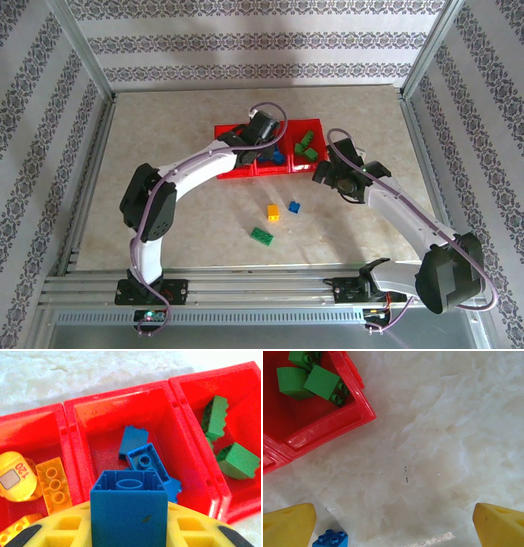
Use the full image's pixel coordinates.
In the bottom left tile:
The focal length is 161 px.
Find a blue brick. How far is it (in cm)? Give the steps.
Position in the image: (128, 512)
Edge pixels: (90, 507), (167, 507)
Size in pixels = 167 - 90 = 77 px
True size ≈ 3.1 cm
Depth = focal length × true size / size in pixels = 161 × 3.1 / 77 = 6.5 cm
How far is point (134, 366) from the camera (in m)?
0.28
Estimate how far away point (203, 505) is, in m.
0.16
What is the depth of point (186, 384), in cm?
19.1
